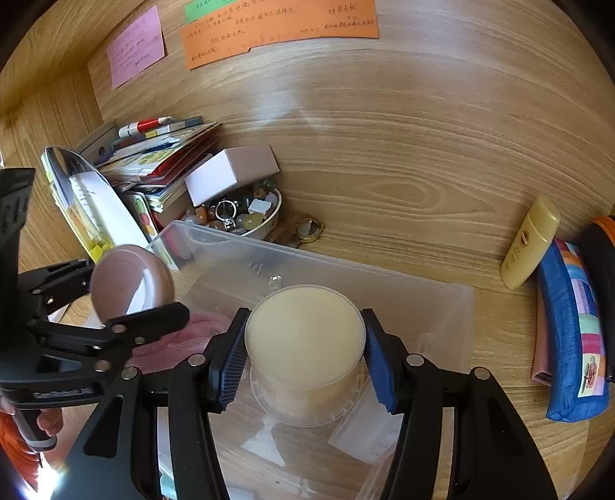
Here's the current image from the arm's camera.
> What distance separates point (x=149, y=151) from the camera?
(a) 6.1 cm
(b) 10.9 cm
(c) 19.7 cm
c
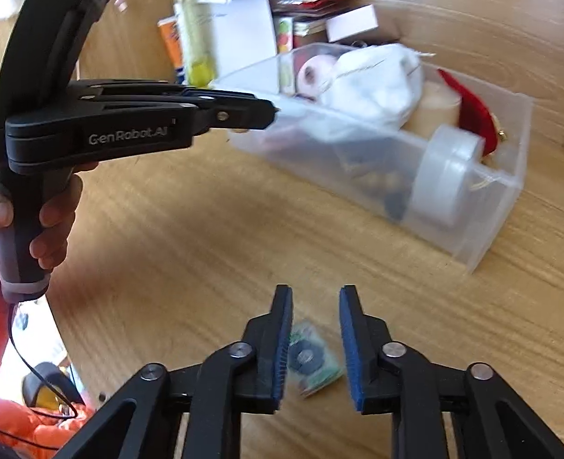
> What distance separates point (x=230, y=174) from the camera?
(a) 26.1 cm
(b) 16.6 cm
a
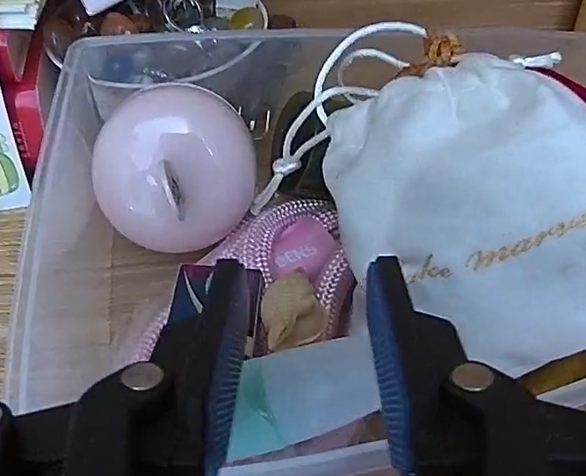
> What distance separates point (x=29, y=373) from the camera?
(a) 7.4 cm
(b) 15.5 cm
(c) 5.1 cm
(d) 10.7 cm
d
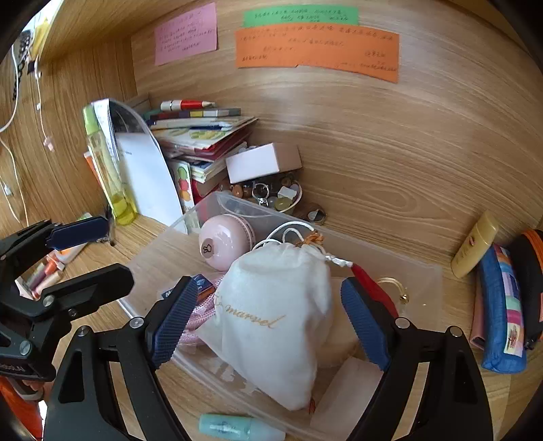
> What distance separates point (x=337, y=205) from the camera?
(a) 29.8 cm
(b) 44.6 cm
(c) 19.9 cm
a
